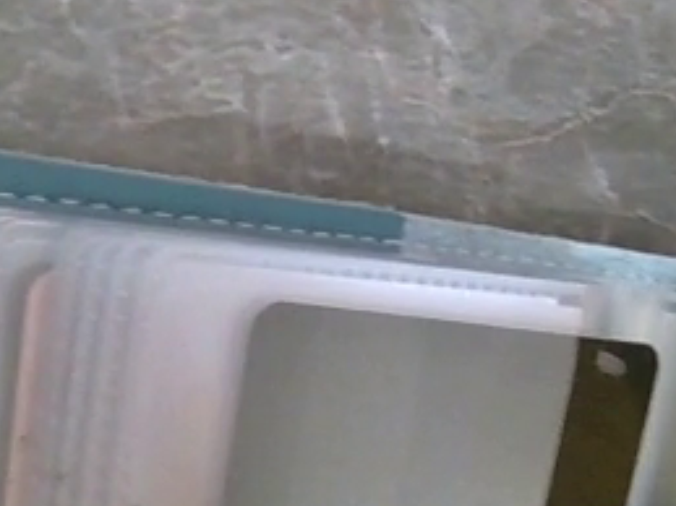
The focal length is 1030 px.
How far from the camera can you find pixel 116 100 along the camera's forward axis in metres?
0.099

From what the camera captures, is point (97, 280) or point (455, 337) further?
point (455, 337)

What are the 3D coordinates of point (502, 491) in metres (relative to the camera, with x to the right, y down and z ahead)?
(0.020, 0.030, 0.126)

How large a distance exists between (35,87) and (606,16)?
7.0 centimetres

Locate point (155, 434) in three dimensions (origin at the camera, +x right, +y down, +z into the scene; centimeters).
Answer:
(-1.8, 1.8, 10.1)

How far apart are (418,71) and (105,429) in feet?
0.169

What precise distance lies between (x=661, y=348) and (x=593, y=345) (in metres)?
0.012

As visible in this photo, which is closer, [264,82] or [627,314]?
[264,82]

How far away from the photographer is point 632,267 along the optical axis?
13.3 centimetres

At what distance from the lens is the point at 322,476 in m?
0.112

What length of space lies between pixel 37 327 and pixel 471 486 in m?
0.057

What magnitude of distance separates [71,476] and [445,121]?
2.23 inches

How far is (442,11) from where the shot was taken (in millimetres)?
117

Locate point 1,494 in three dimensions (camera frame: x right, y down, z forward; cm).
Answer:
(-3.2, 2.3, 9.4)

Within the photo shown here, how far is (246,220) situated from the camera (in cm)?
10.6

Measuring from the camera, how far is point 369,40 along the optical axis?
0.113 metres

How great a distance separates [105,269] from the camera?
3.79 inches

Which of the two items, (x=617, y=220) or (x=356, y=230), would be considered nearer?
(x=356, y=230)

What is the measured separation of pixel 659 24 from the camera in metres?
0.134

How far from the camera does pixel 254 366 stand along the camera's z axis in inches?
4.18

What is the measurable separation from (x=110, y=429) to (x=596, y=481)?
6.7 centimetres
